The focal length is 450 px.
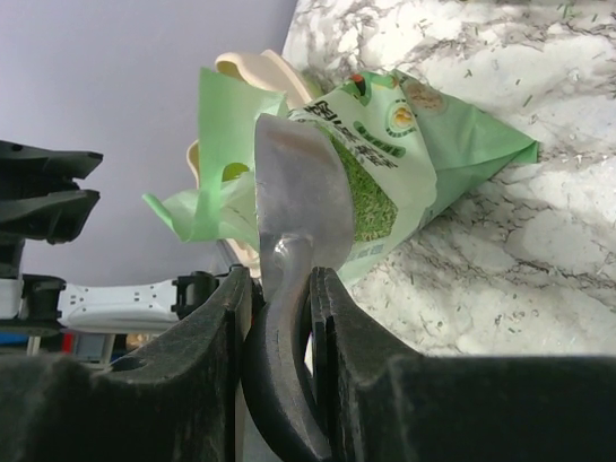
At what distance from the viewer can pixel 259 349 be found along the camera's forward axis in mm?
115

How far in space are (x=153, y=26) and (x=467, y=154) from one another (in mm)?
700

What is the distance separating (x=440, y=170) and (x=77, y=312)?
0.629 m

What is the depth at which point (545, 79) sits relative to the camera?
0.381 metres

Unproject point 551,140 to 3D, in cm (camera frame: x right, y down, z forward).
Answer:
(20.3, -7.6, 36.9)

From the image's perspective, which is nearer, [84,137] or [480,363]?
[480,363]

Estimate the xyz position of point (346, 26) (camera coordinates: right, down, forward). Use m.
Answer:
(0.061, -0.325, 0.696)

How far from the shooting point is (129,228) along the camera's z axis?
1001 millimetres

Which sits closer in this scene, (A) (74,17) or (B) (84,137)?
(A) (74,17)

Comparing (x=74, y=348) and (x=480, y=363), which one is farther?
(x=74, y=348)

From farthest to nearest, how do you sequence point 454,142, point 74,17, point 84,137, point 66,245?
point 66,245 > point 84,137 > point 74,17 > point 454,142

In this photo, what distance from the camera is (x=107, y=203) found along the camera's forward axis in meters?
0.957

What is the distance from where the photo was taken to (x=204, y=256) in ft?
3.633

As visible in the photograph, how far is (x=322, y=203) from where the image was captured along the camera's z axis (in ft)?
0.594

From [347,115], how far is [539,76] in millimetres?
172

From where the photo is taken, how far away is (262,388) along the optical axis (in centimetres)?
10.5

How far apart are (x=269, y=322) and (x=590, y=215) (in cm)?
30.9

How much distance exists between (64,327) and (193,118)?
0.480 m

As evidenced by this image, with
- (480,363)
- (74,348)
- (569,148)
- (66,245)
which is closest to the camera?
(480,363)

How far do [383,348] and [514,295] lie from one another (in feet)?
1.124

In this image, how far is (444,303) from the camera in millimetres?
447

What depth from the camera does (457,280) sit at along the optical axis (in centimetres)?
43.8

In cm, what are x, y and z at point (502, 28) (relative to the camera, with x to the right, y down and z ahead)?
(19.0, -19.8, 42.8)
